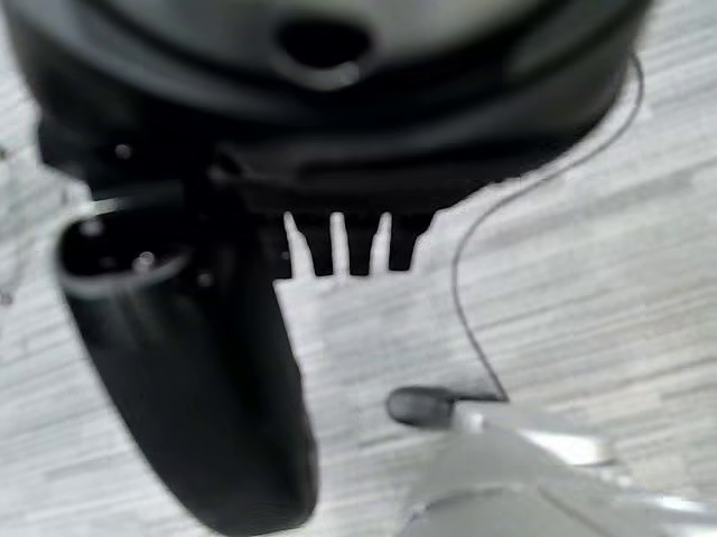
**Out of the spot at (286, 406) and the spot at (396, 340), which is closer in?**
the spot at (286, 406)

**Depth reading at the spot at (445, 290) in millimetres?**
607 millimetres

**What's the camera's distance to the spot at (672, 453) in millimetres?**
530 millimetres

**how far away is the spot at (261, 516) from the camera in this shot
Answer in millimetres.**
77 millimetres

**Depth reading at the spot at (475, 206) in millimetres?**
612 millimetres

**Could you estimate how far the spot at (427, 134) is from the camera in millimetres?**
54 millimetres

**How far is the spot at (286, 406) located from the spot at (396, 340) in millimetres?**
561 millimetres

